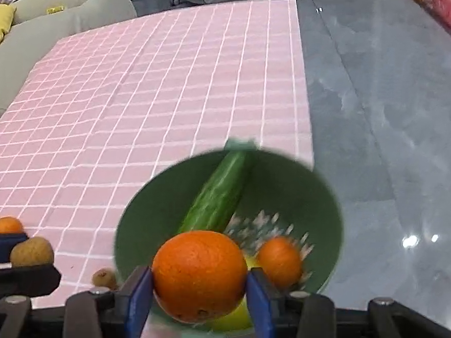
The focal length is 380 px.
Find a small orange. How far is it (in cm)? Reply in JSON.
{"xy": [280, 260], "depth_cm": 32.5}
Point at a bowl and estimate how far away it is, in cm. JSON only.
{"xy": [155, 214], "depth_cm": 38.0}
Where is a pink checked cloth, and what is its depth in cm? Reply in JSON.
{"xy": [130, 96], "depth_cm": 67.0}
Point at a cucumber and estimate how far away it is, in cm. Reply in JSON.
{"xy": [217, 194], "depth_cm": 33.9}
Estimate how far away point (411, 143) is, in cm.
100.2
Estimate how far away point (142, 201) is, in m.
0.368
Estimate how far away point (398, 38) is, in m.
1.460
